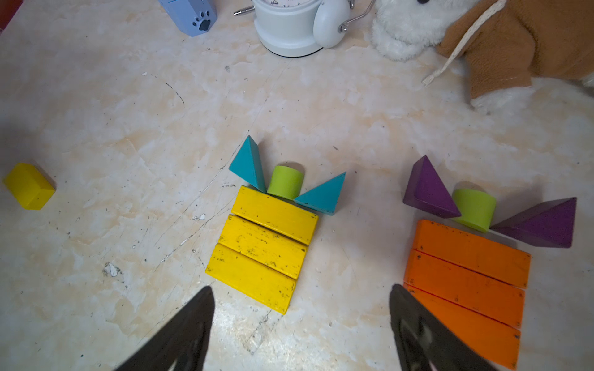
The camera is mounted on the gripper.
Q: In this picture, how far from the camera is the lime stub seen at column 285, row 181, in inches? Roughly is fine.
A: 9 in
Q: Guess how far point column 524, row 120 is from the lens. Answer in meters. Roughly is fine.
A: 0.22 m
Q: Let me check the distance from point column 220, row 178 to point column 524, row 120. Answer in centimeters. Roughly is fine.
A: 34 cm
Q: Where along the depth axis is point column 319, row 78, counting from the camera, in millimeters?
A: 260 mm
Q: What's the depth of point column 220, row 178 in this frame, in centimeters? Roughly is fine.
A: 25 cm
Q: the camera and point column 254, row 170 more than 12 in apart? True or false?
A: false
